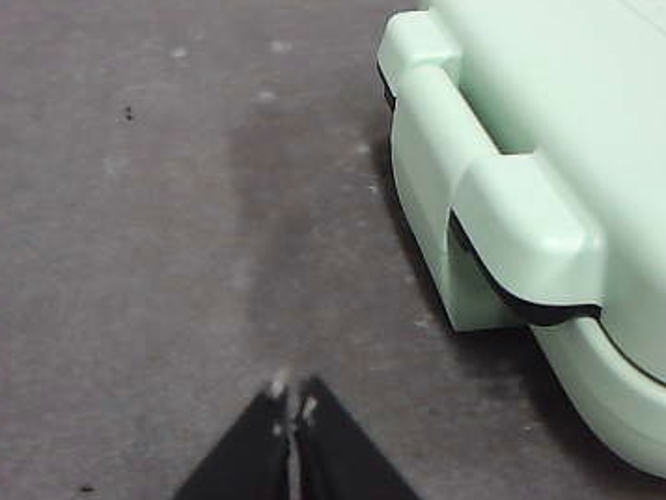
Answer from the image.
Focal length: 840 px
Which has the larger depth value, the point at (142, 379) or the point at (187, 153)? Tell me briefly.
Probably the point at (187, 153).
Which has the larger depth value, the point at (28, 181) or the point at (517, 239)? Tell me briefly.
Probably the point at (28, 181).
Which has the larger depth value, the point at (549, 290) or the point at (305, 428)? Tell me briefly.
Probably the point at (549, 290).
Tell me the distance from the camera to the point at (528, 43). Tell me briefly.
Approximately 30.7 cm.
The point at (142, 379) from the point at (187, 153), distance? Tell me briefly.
Roughly 15.4 cm.
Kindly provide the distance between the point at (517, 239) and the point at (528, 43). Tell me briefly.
I'd say 10.7 cm.
